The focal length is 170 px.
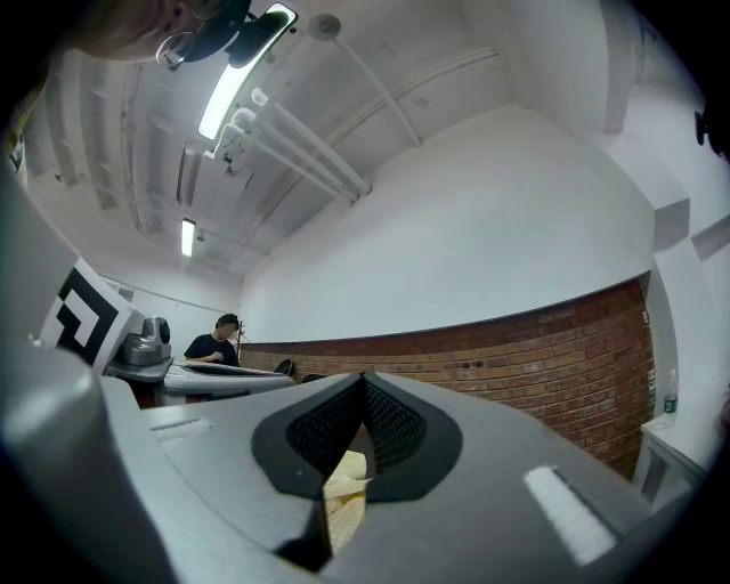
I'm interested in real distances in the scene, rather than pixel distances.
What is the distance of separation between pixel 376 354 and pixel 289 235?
228.8cm

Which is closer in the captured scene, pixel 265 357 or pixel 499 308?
pixel 499 308

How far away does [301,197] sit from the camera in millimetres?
1937

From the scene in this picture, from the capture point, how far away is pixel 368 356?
1232 millimetres

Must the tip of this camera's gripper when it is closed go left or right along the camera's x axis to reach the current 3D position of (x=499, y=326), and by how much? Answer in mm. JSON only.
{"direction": "right", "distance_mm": 721}

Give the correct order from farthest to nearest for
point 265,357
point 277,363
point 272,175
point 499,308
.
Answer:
1. point 265,357
2. point 277,363
3. point 272,175
4. point 499,308

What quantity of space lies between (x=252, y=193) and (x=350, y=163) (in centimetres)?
138.1

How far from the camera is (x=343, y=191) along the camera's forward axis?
60.59 inches

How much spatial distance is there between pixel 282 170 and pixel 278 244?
1351 mm

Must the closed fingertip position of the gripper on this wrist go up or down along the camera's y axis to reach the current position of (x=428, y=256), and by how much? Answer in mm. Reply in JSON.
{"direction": "up", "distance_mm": 254}

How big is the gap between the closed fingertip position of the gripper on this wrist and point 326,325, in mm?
1413

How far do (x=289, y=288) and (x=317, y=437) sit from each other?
2.218 meters

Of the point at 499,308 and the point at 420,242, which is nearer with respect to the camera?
the point at 499,308

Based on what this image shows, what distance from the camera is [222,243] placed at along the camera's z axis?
2.634 metres

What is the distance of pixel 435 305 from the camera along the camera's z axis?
36.72 inches

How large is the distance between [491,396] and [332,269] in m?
1.516

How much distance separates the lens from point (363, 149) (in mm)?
1435

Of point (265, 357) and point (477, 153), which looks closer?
point (477, 153)

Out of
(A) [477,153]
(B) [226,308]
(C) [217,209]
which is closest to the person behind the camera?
(A) [477,153]

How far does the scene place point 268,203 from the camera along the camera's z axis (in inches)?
81.26

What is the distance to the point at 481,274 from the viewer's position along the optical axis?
31.74 inches

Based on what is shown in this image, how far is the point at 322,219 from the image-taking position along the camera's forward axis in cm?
200.4

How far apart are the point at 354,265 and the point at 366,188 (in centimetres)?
79.4

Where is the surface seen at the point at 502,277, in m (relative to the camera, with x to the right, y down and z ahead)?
(0.692, -0.052, 0.735)

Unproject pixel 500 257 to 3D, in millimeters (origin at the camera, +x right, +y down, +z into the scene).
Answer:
(707, -163, 762)

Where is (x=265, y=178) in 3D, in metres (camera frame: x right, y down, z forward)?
(-1.221, -1.338, 1.716)

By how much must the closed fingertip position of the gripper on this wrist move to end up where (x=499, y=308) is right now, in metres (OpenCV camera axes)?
(0.661, 0.047, 0.611)
